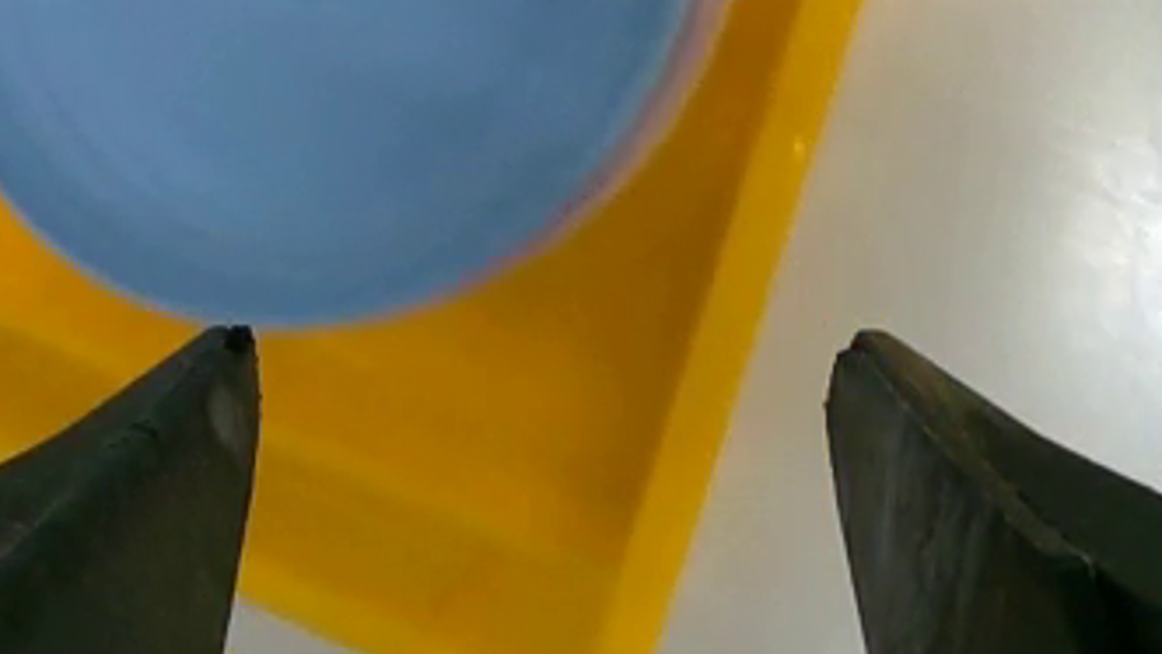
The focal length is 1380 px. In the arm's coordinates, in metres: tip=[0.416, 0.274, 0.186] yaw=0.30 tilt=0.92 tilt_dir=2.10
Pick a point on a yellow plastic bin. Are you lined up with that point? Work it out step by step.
Yellow plastic bin: at (484, 459)
Going straight down, the gripper lands at: (745, 286)
Error right in the picture: about -0.077 m
Error up in the picture: about -0.048 m
Picture right, in the arm's axes = (cos(yaw), sin(yaw)) = (cos(0.30), sin(0.30)) = (0.955, 0.296)
Picture up, in the arm's axes = (-sin(yaw), cos(yaw)) = (-0.296, 0.955)
Move = error right * picture right + error up * picture up = -0.077 * (0.955, 0.296) + (-0.048) * (-0.296, 0.955) = (-0.059, -0.069) m
Target = tip + move = (0.416, 0.274) + (-0.059, -0.069) = (0.357, 0.205) m
Length of the move = sqrt((-0.059)^2 + (-0.069)^2) = 0.091 m
Lined up (within 0.02 m)? 0.091 >= 0.02, so no
